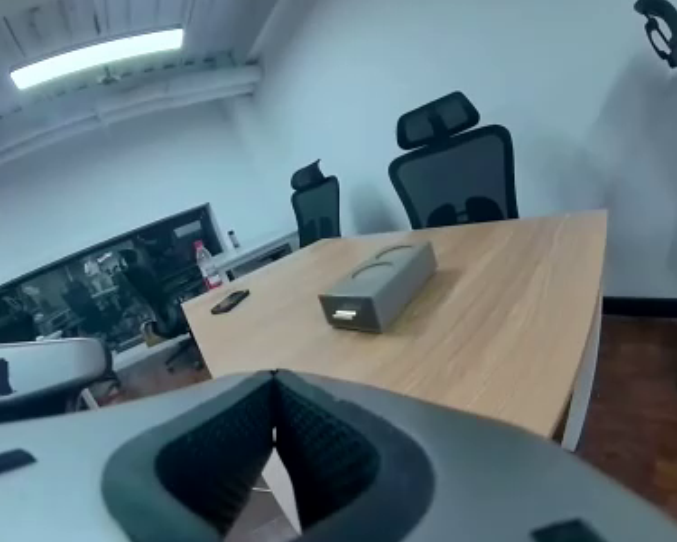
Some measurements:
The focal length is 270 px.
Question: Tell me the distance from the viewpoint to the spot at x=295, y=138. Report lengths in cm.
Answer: The camera is 242.7 cm from the spot at x=295, y=138.

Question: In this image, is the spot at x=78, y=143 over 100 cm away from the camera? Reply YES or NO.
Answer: YES

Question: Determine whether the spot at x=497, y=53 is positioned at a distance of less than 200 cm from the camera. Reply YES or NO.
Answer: YES

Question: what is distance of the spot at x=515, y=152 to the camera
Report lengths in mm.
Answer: That's 1242 mm.

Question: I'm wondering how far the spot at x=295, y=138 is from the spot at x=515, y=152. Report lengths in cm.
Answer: Best guess: 189.6 cm.

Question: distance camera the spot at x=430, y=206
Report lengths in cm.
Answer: 117.2 cm or so.

